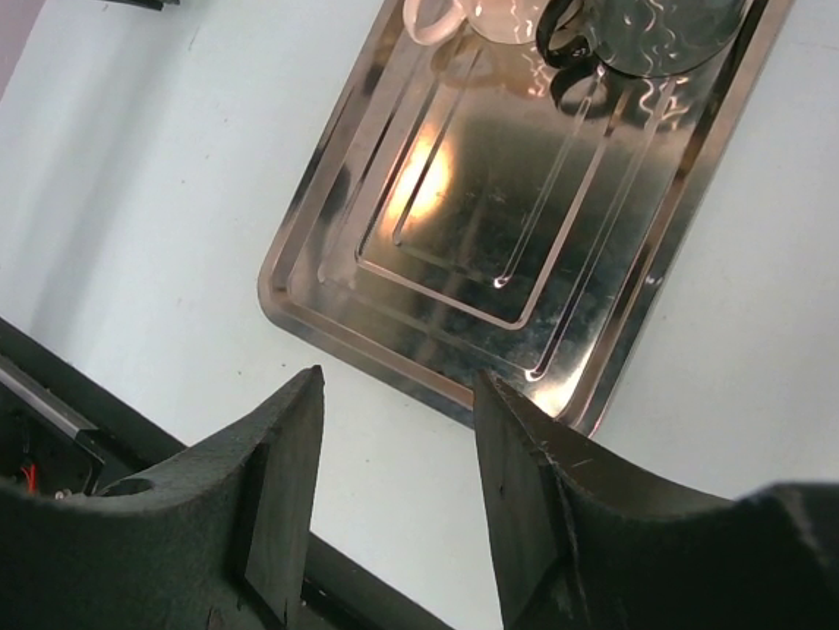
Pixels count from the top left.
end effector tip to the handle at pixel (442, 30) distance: 32.7 cm
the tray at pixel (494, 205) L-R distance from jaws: right: 6.1 cm
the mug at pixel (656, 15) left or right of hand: right
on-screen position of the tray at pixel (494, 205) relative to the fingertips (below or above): above
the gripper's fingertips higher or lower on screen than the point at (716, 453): higher
